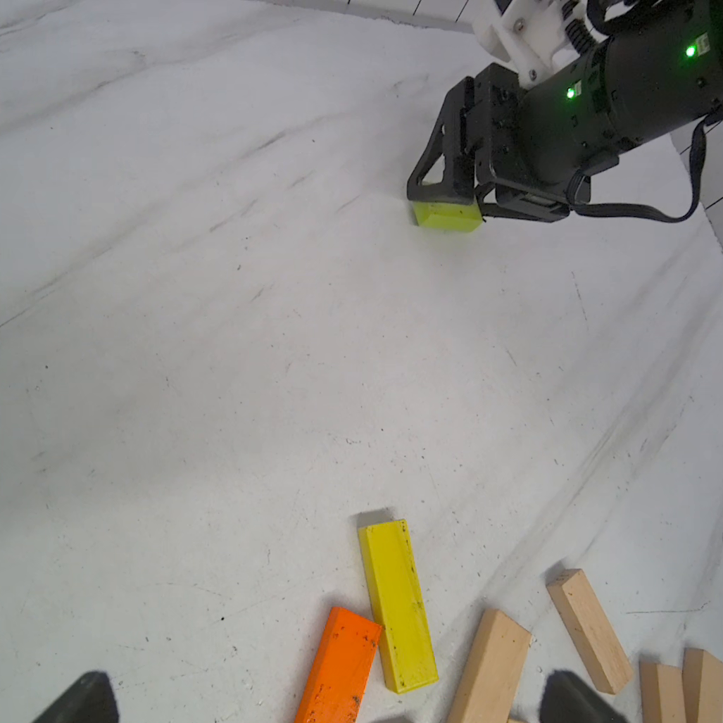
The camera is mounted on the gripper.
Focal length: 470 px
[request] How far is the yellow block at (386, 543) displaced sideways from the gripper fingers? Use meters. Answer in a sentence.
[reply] With respect to the gripper tips, the lateral displacement of the yellow block at (386, 543) is 0.042 meters right.
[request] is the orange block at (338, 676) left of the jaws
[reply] no
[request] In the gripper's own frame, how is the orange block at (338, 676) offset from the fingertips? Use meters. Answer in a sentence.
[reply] In the gripper's frame, the offset from the fingertips to the orange block at (338, 676) is 0.012 meters right, 0.143 meters down and 0.110 meters forward.
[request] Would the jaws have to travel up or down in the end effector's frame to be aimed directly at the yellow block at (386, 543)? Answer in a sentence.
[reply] In the gripper's frame, pointing straight at the yellow block at (386, 543) requires the gripper to move down.
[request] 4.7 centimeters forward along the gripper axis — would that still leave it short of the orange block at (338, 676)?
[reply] yes
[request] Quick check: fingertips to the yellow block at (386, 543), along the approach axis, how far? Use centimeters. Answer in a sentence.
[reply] Along the gripper's pointing direction, the yellow block at (386, 543) lies ahead of the fingertips by 16.5 centimeters.
